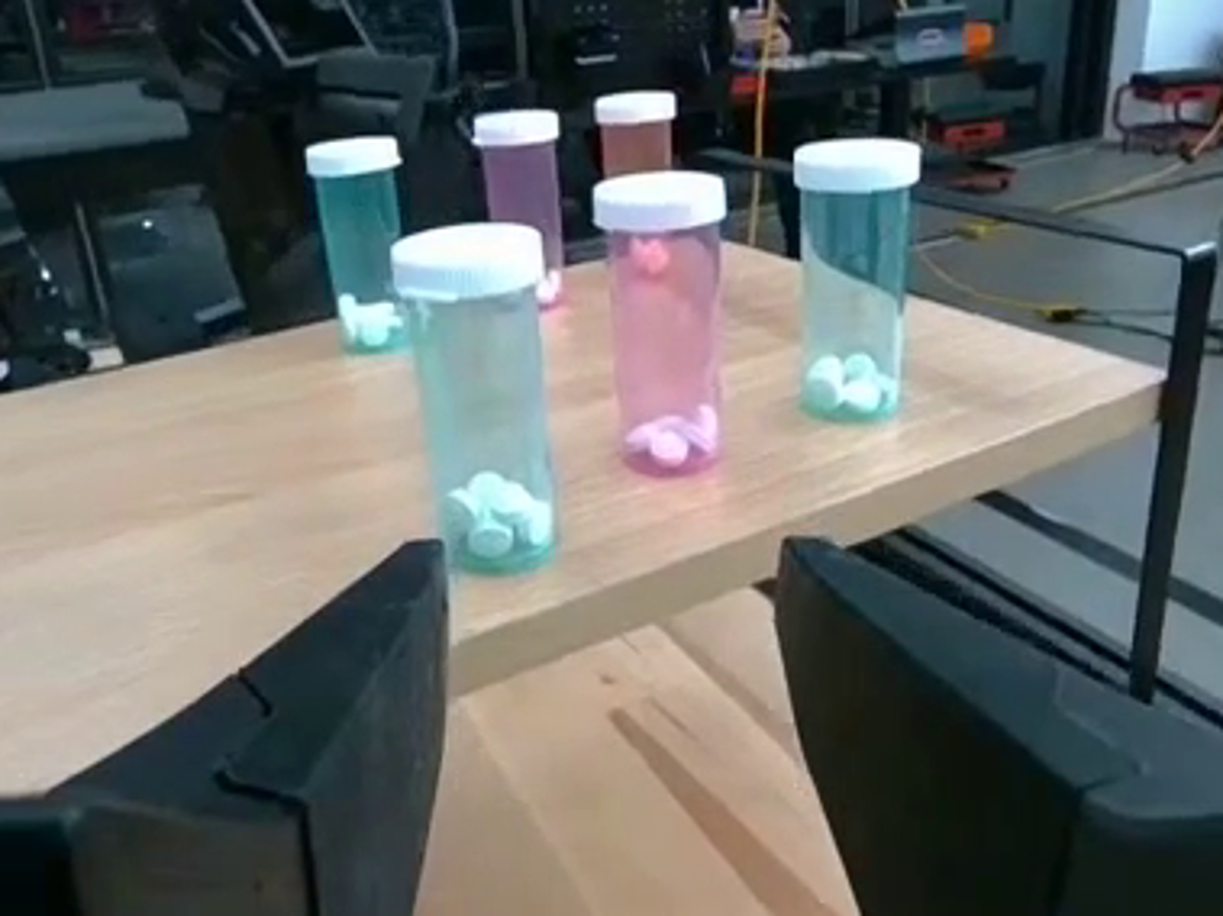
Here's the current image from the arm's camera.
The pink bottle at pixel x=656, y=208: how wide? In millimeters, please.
23 millimeters
